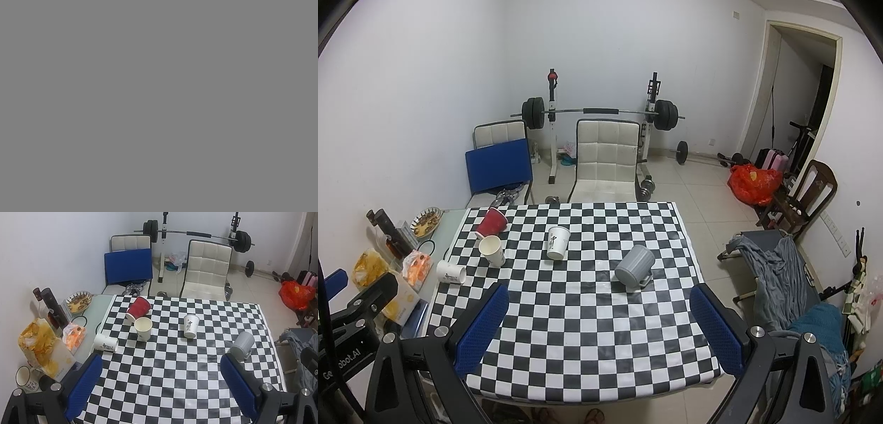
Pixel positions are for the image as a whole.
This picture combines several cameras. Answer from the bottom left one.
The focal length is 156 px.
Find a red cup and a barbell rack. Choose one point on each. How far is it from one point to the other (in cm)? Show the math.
Red cup: pixel (138, 308), depth ≈ 72.3 cm
Barbell rack: pixel (195, 234), depth ≈ 188.2 cm
Offset across the image ≈ 116.8 cm
Depth offset = 188.2 − 72.3 = 115.9 cm
Distance = √(offset across the image² + depth offset²) = √(116.8² + 115.9²) = 164.5 cm
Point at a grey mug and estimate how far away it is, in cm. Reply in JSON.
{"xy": [242, 345], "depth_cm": 56.1}
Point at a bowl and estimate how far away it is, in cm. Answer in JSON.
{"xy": [79, 302], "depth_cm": 81.5}
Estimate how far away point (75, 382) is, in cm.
8.0
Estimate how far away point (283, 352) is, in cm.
135.0
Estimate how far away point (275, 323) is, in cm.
166.3
